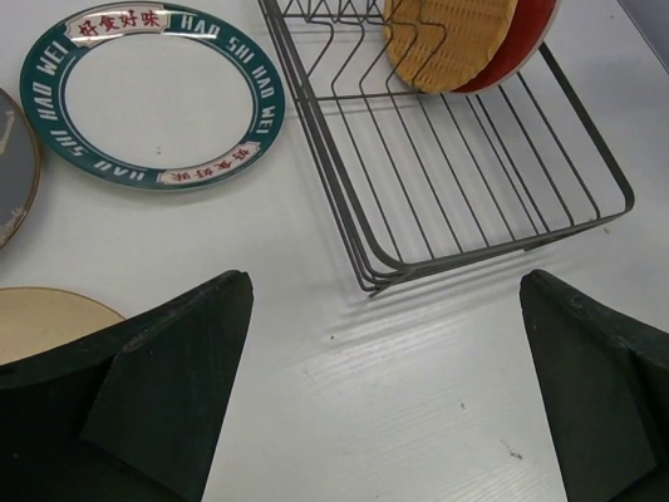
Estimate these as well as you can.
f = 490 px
Operator: Which side, right or left, should the arm veer to deliberately nudge the grey round deer-patterned plate at (20, 165)?
Robot: Left
Operator: To set a cup down as far from the grey round deer-patterned plate at (20, 165) as possible, which side of the image should it go on, left or right?
Robot: Right
Operator: If this photo were flipped top to bottom, which half would the part of the rack at (442, 183) appear in, right or left?
Robot: Right
